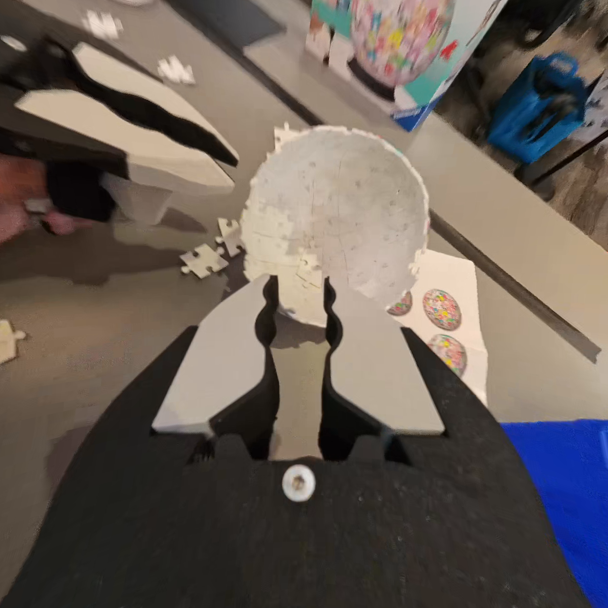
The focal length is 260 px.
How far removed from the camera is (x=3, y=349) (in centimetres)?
18.0

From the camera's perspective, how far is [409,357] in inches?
3.21

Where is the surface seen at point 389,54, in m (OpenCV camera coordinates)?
(0.102, -0.294, 0.308)

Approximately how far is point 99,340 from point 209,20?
42.0 centimetres

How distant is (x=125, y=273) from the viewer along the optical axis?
0.22 m

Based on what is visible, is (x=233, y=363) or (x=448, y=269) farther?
(x=448, y=269)

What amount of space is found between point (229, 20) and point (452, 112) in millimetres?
1693

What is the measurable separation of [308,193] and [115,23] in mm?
342

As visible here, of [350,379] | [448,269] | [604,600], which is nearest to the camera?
[350,379]

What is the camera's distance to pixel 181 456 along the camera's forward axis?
5.7cm

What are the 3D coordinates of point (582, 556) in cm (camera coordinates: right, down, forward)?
(15.7, 14.2, 15.1)

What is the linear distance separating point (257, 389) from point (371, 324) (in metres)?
0.05

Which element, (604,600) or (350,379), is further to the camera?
(604,600)

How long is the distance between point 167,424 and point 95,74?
0.18m

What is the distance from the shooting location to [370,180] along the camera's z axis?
0.593ft

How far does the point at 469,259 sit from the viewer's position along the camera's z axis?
12.02 inches

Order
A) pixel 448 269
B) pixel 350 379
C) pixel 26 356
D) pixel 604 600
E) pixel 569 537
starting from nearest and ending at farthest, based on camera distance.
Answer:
pixel 350 379 < pixel 604 600 < pixel 569 537 < pixel 26 356 < pixel 448 269

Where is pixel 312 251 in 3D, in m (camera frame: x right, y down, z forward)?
(0.008, -0.046, 0.232)

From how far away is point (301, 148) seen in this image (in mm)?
169

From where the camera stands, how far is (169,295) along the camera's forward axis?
0.22m

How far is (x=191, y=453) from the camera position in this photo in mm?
57

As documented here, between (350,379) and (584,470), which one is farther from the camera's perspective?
(584,470)

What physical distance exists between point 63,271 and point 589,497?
382 millimetres
